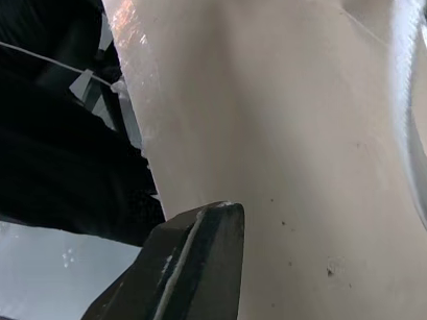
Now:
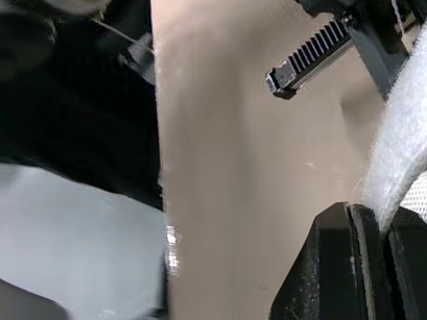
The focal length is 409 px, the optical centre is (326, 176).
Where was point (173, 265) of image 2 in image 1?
hidden
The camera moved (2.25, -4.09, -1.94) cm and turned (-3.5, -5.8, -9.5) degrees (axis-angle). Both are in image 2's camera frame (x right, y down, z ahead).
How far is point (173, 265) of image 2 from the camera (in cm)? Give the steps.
In image 1: hidden, so can't triangulate
Estimated depth ~ 23.4 cm
